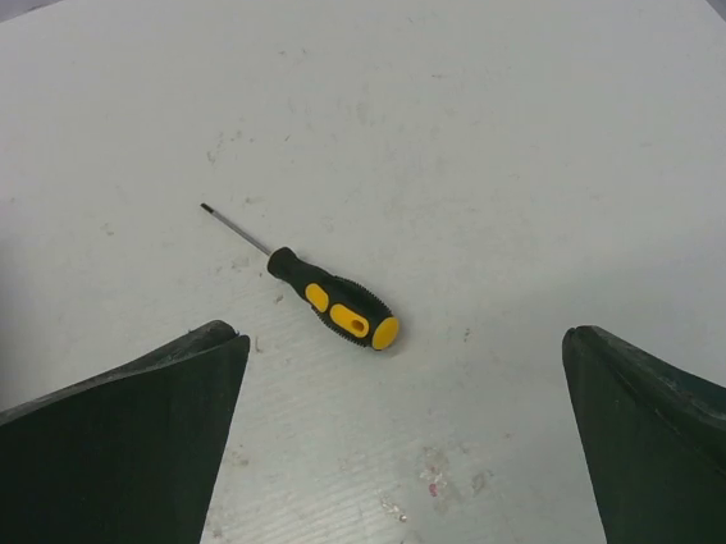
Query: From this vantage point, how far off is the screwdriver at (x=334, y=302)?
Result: Approximately 0.274 m.
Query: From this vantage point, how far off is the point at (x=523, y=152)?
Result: Approximately 0.314 m.
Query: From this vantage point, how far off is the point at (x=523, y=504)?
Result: Approximately 0.232 m.
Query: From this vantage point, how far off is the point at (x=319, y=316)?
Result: Approximately 0.285 m.
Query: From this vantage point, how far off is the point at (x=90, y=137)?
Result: Approximately 0.412 m.
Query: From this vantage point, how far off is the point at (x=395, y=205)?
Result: Approximately 0.320 m.
